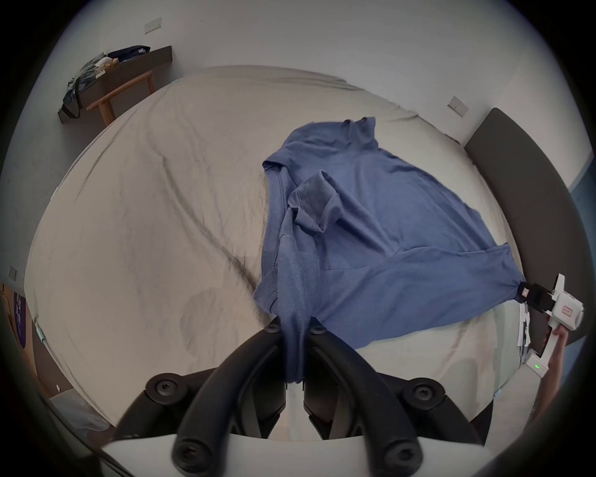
Between the spot at x=252, y=275 and the spot at x=401, y=252, which is further from where the shot was taken?
the spot at x=401, y=252
If I'm looking through this camera, how far away is the spot at x=213, y=324? Measure in cm.
around 16.8 cm
Camera-to-spot at x=175, y=219 range? Measure in cm.
around 21.3 cm
